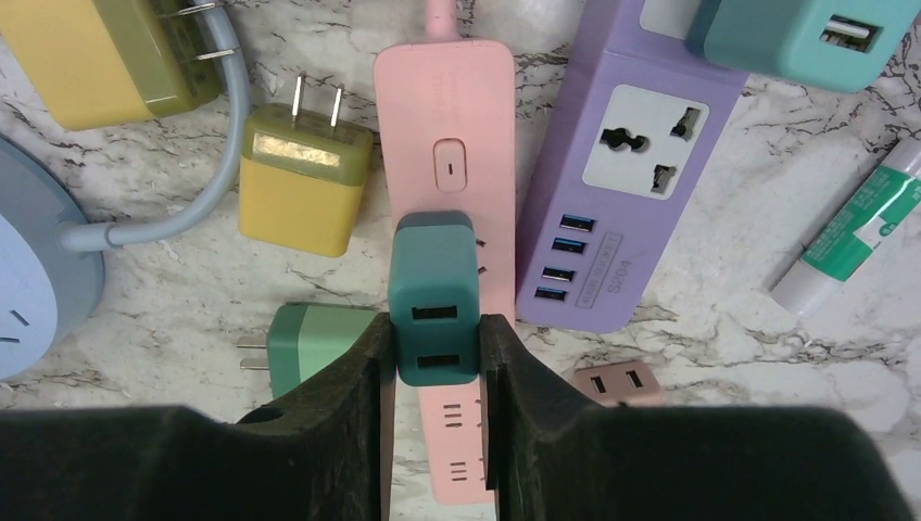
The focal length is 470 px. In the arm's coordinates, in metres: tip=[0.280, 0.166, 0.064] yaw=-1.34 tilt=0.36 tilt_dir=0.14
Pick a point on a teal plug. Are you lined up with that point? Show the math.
Teal plug: at (432, 292)
Where the gripper would land: (442, 321)
Error right in the image ≈ -0.003 m
Error up in the image ≈ 0.018 m
Image right, in the arm's axes = (cos(yaw), sin(yaw)) = (cos(-1.34), sin(-1.34)) = (0.229, -0.973)
Image up, in the arm's axes = (-sin(yaw), cos(yaw)) = (0.973, 0.229)
Move = error right × image right + error up × image up = -0.003 × (0.229, -0.973) + 0.018 × (0.973, 0.229) = (0.017, 0.007) m
New position = tip + move = (0.280, 0.166) + (0.017, 0.007) = (0.297, 0.173) m
Length of the move = √(0.017² + 0.007²) = 0.018 m
Lined up (within 0.02 m)? 0.018 < 0.02, so yes
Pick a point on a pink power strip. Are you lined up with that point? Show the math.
Pink power strip: at (442, 78)
Where the gripper would land: (442, 321)
Error right in the image ≈ 0.001 m
Error up in the image ≈ 0.067 m
Image right, in the arm's axes = (cos(yaw), sin(yaw)) = (cos(-1.34), sin(-1.34)) = (0.229, -0.973)
Image up, in the arm's axes = (-sin(yaw), cos(yaw)) = (0.973, 0.229)
Move = error right × image right + error up × image up = 0.001 × (0.229, -0.973) + 0.067 × (0.973, 0.229) = (0.065, 0.014) m
New position = tip + move = (0.280, 0.166) + (0.065, 0.014) = (0.345, 0.180) m
Length of the move = √(0.065² + 0.014²) = 0.066 m
Lined up (within 0.02 m)? 0.066 ≥ 0.02, so no
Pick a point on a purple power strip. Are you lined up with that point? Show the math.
Purple power strip: at (580, 287)
Where the gripper would land: (442, 321)
Error right in the image ≈ 0.053 m
Error up in the image ≈ -0.008 m, ignoring height (the point only appears above the landing spot because of the viewpoint)
Image right, in the arm's axes = (cos(yaw), sin(yaw)) = (cos(-1.34), sin(-1.34)) = (0.229, -0.973)
Image up, in the arm's axes = (-sin(yaw), cos(yaw)) = (0.973, 0.229)
Move = error right × image right + error up × image up = 0.053 × (0.229, -0.973) + (-0.008) × (0.973, 0.229) = (0.004, -0.053) m
New position = tip + move = (0.280, 0.166) + (0.004, -0.053) = (0.284, 0.113) m
Length of the move = √(0.004² + (-0.053)²) = 0.053 m
Lined up (within 0.02 m)? 0.053 ≥ 0.02, so no
